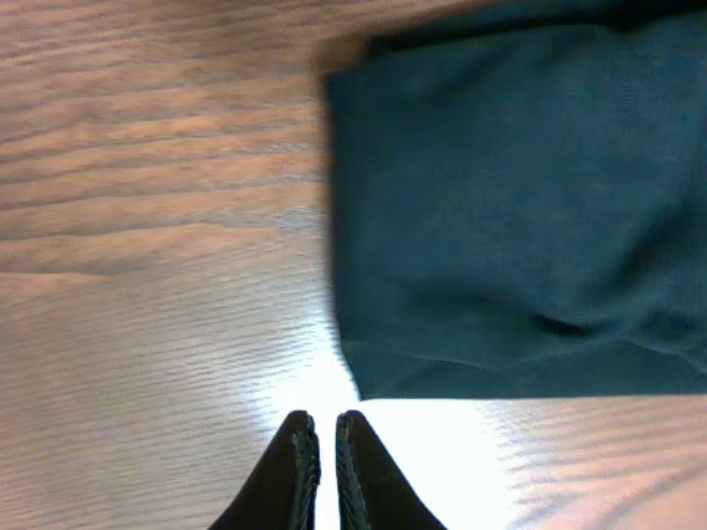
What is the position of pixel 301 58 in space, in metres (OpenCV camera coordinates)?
(-0.023, -0.092, 0.210)

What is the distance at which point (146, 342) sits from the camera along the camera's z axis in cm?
23.0

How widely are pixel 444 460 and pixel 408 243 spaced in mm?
121

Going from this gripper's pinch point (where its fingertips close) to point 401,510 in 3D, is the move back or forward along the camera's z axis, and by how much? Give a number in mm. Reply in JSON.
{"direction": "back", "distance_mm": 36}

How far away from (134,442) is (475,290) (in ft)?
0.620

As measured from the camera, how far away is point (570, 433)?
26.2cm

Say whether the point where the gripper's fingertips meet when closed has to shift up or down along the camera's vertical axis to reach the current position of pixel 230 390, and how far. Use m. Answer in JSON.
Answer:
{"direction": "down", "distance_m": 0.030}

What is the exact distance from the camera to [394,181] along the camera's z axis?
8.72 inches

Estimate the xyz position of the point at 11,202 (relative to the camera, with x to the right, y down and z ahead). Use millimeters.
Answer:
(-158, -29, 210)

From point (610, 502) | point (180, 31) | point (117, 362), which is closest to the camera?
point (180, 31)

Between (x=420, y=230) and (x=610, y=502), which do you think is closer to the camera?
(x=420, y=230)

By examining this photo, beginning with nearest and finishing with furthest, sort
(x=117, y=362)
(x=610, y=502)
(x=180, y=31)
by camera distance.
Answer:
(x=180, y=31)
(x=117, y=362)
(x=610, y=502)

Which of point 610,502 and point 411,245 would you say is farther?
point 610,502

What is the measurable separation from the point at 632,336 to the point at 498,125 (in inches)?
4.96

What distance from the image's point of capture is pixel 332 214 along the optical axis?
225 mm

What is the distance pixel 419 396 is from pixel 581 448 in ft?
0.319

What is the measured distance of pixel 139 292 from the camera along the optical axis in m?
0.224

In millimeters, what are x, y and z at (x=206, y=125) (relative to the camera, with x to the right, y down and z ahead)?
(-66, -63, 212)

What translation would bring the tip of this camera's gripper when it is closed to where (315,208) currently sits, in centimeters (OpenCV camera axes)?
(-1.2, -6.0, 12.9)

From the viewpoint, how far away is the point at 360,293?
0.232m

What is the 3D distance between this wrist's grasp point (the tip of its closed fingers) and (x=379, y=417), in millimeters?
162

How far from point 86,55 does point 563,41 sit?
210mm

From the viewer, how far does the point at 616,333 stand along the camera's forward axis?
24.4 centimetres

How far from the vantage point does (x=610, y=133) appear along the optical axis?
228 mm

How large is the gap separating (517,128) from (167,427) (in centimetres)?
22.5

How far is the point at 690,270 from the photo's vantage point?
0.241 metres
